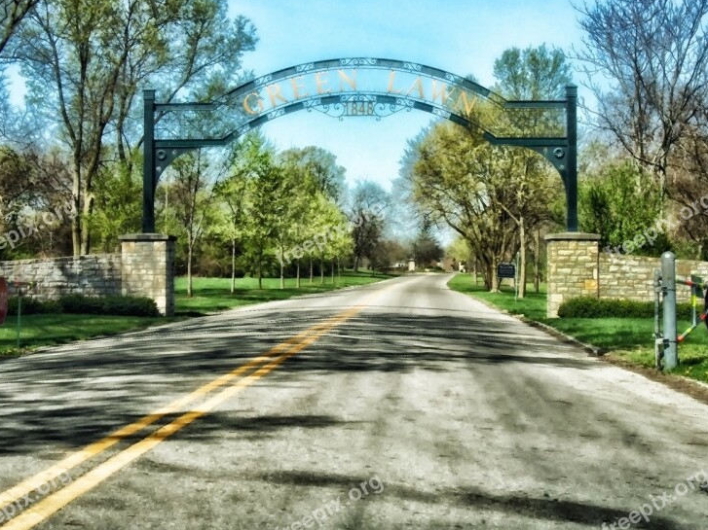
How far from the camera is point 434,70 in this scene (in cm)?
2626

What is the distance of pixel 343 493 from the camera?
14.0ft

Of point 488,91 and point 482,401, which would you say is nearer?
point 482,401

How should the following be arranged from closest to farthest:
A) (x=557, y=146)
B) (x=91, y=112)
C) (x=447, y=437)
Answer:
(x=447, y=437), (x=557, y=146), (x=91, y=112)

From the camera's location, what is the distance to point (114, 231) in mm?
34458

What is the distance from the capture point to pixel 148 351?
12.3m

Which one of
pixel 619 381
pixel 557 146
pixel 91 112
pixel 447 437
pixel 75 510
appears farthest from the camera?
pixel 91 112

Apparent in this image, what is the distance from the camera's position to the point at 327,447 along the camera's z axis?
17.5 ft

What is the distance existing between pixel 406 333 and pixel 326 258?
146 feet

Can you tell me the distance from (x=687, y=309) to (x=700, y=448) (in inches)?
763

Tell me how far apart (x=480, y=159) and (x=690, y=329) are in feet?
108

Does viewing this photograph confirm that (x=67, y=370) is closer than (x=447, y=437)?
No

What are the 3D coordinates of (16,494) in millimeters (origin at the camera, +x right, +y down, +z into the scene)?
(-1754, 1193, 4096)

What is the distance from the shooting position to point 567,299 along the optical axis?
2437cm

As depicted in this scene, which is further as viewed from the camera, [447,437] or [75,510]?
[447,437]

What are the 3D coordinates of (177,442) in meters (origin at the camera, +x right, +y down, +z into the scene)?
(-1.20, 1.21, 5.35)

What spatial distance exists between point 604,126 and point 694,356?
87.6ft

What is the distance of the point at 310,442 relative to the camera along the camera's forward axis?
5.47m

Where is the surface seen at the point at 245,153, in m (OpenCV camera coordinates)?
(-5.69, -5.90, 41.51)

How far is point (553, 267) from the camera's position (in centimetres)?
2447

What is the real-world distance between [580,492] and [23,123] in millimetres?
31925

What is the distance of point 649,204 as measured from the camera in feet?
103

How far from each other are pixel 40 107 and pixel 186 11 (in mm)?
8032
